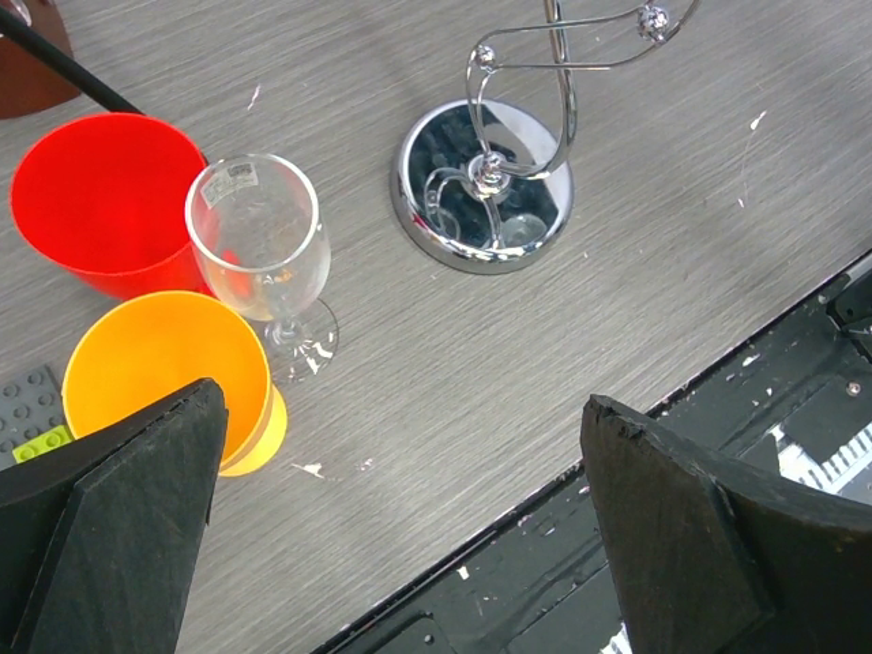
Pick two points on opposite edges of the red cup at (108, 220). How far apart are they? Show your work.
Real span ≈ 8.4 cm
Edge pixels: (108, 113), (108, 293)
Span in pixels = 293 - 113 = 180 px
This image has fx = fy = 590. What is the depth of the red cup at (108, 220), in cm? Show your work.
Distance from the camera = focal length * real span / span in pixels = 590 * 8.4 / 180 = 27.5 cm
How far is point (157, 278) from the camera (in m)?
0.267
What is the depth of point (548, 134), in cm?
47.5
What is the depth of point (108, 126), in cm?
27.5
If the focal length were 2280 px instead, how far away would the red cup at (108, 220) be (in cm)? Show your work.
Distance from the camera = focal length * real span / span in pixels = 2280 * 8.4 / 180 = 106.4 cm
